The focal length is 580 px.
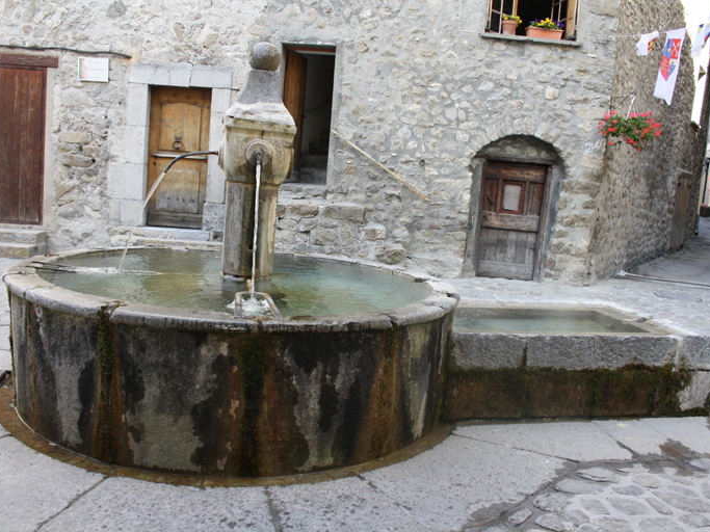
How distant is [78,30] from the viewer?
7.55 meters

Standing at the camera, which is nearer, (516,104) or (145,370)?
(145,370)

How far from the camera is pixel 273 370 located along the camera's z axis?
2340 millimetres

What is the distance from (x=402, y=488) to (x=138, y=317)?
126 centimetres

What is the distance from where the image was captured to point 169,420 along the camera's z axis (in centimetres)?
233

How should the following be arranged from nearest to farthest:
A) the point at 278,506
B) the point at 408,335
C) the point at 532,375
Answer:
the point at 278,506, the point at 408,335, the point at 532,375

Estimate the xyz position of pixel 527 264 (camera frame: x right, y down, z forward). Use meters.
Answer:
(2.50, -0.02, 8.37)

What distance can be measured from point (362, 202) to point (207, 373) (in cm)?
579

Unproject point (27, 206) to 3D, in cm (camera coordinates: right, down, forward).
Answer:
(-449, -82, 798)

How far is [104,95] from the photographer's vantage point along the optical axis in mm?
7665

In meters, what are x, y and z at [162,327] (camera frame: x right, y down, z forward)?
(-0.76, 0.24, 2.28)

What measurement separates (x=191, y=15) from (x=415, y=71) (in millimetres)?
2989

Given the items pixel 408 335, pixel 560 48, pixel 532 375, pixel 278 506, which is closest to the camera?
pixel 278 506

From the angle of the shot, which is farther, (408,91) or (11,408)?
(408,91)

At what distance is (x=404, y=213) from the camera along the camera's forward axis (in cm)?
796

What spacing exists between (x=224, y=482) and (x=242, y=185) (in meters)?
1.68

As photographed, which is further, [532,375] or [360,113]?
[360,113]

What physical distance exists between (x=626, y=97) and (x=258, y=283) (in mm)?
7000

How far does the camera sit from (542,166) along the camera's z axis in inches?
321

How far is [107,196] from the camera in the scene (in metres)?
7.83

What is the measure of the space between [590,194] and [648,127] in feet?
3.55

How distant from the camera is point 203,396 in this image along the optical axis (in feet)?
7.61

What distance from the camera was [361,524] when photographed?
2094mm
